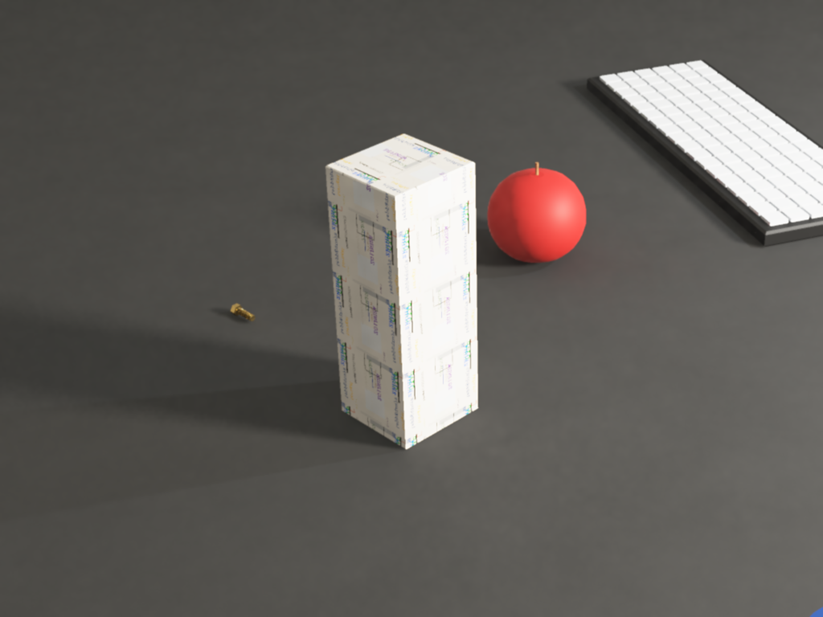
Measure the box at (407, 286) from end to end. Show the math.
True size: about 20.1 cm
Opposite edges: (398, 137), (418, 441)
Size in pixels = sqrt((418 - 398)^2 + (441 - 137)^2) = 305 px
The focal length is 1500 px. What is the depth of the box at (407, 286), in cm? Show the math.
Distance = focal length * true size / size in pixels = 1500 * 20.1 / 305 = 98.9 cm
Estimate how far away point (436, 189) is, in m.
0.919
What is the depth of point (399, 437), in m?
0.991
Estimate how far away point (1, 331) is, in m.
1.140
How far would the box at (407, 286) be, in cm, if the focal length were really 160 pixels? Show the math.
Distance = focal length * true size / size in pixels = 160 * 20.1 / 305 = 10.5 cm
